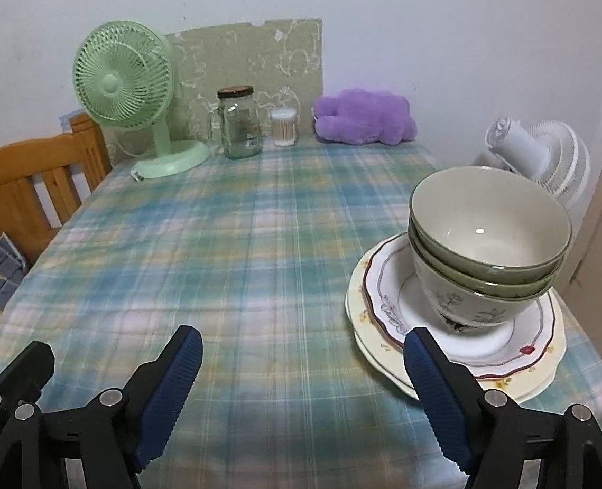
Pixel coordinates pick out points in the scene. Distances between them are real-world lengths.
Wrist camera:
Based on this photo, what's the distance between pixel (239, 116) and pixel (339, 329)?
Roughly 0.462 metres in a straight line.
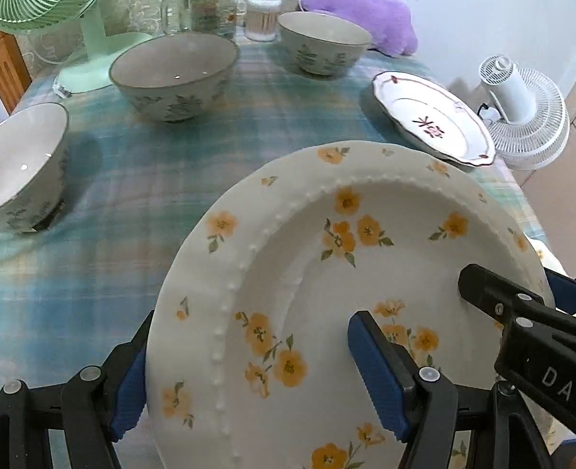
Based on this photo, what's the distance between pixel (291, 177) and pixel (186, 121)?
Roughly 0.205 metres in a straight line.
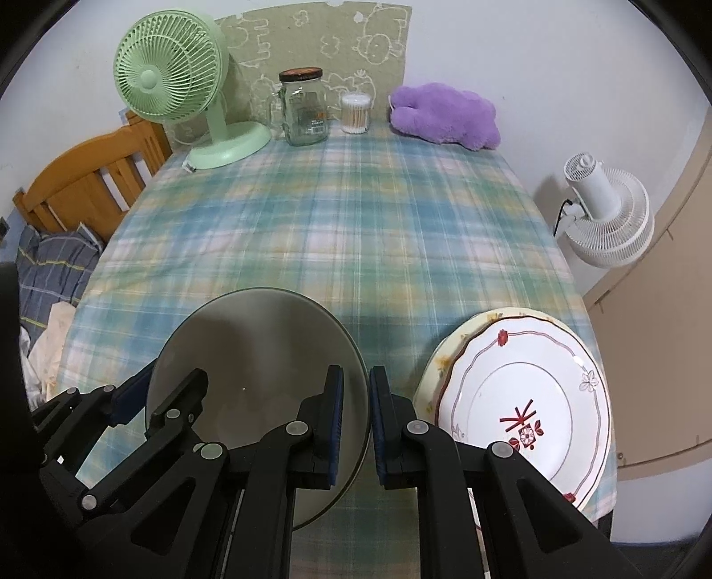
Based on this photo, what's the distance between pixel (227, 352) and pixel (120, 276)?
Roughly 0.284 metres in a straight line.
